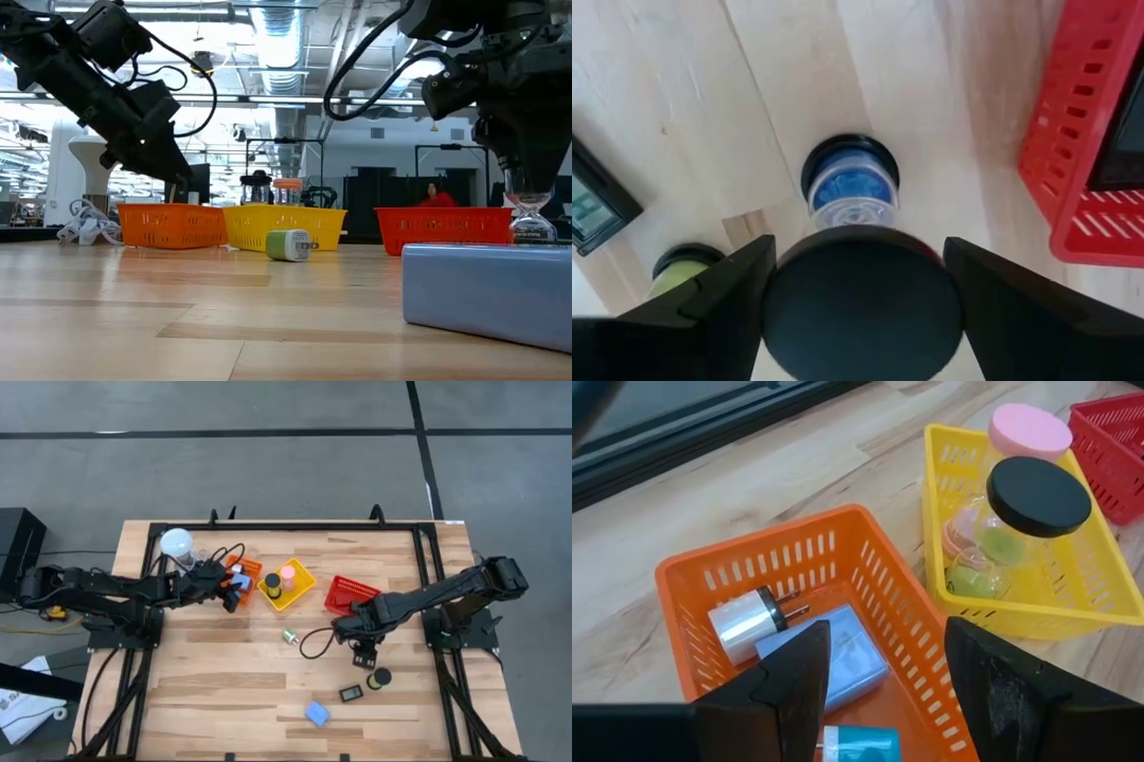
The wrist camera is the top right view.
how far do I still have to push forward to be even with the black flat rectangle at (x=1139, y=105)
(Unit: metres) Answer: Roughly 0.033 m.
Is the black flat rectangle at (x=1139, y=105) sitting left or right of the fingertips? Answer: I'd say right.
